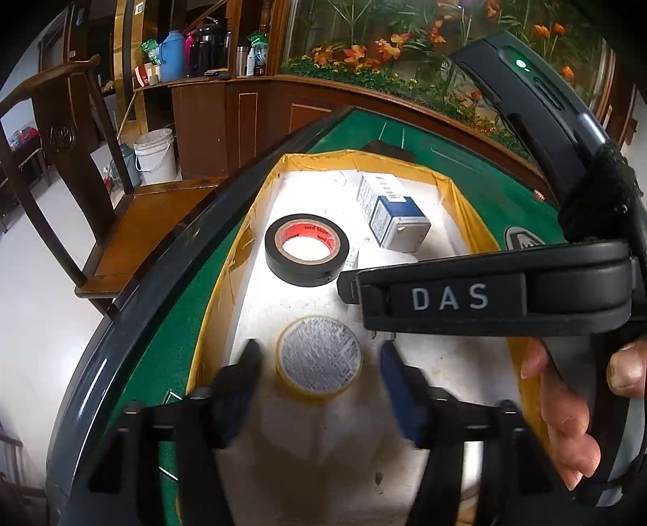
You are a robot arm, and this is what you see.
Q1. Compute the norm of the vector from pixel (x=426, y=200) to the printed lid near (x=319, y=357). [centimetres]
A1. 22.4 cm

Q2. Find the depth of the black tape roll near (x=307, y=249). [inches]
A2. 7.1 in

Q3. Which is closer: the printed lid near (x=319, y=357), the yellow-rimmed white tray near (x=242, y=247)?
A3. The printed lid

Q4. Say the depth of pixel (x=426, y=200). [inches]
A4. 9.8 in

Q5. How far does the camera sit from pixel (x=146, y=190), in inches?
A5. 24.0 in

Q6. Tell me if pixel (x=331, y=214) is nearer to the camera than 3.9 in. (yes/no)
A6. No

